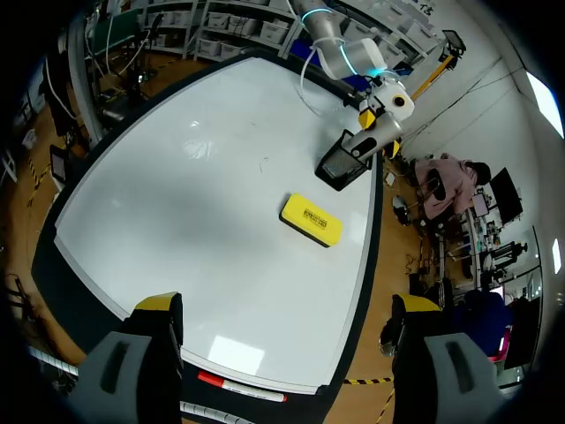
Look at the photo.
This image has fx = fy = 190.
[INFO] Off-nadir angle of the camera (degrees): 32
